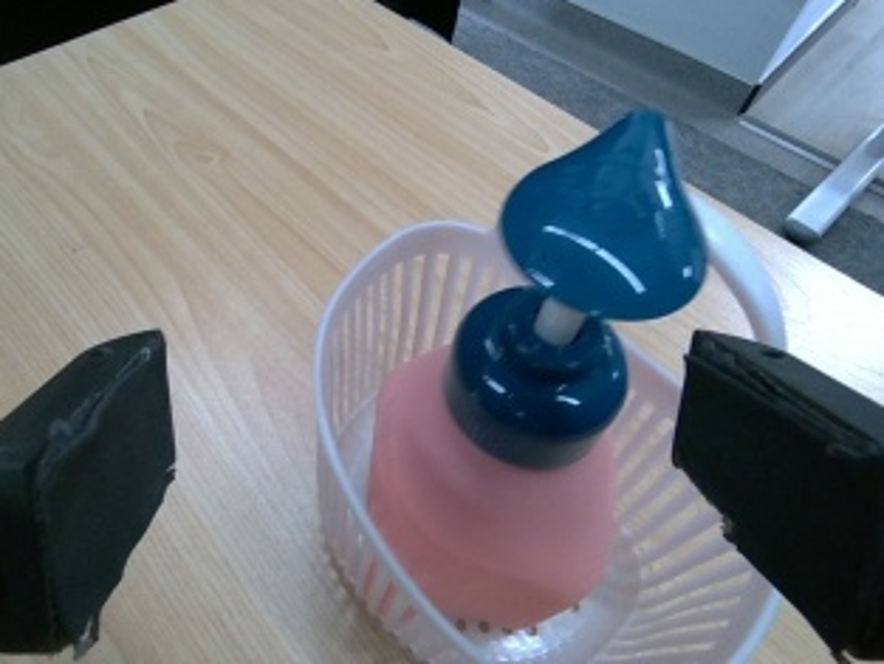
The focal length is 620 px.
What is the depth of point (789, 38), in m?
1.334
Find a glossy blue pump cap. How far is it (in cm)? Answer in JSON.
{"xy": [600, 233], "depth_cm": 9.8}
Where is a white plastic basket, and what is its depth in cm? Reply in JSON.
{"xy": [634, 625], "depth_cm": 20.7}
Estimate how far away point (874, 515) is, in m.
0.062
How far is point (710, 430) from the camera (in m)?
0.086
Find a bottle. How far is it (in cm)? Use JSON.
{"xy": [492, 459], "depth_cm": 13.5}
